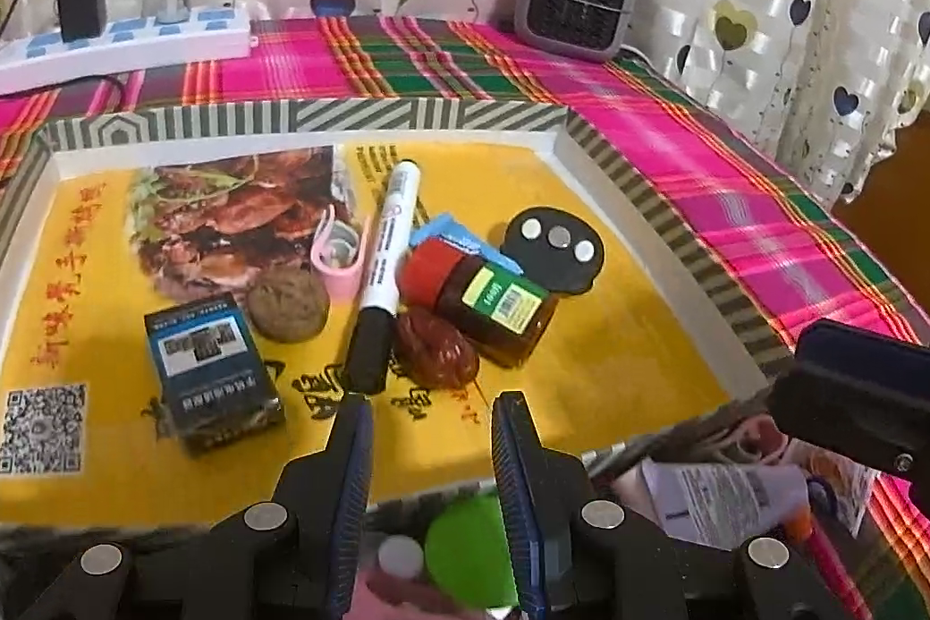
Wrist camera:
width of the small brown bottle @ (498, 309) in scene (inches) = 1
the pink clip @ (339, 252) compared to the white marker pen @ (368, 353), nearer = white marker pen
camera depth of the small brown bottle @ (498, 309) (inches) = 8
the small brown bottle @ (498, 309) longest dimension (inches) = 2
